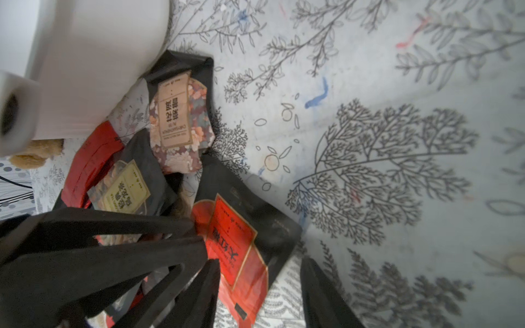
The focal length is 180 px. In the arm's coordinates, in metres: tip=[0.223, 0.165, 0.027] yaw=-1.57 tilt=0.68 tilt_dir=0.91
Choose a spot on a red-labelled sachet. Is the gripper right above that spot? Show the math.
Red-labelled sachet: pixel (236, 241)
Going straight down, the gripper lands at: (270, 259)
Error right in the image ≈ -0.023 m
Error up in the image ≈ 0.004 m
Image right, in the arm's axes = (cos(yaw), sin(yaw)) = (cos(-1.57), sin(-1.57)) = (0.001, -1.000)
Image up, in the arm's axes = (-sin(yaw), cos(yaw)) = (1.000, 0.001)
Move = error right * image right + error up * image up = -0.023 * (0.001, -1.000) + 0.004 * (1.000, 0.001) = (0.004, 0.023) m
Goal = tip + move = (0.223, 0.165) + (0.004, 0.023) = (0.227, 0.188) m
Distance to move = sqrt(0.004^2 + 0.023^2) = 0.023 m
Lined up (within 0.02 m)? 0.023 >= 0.02, so no
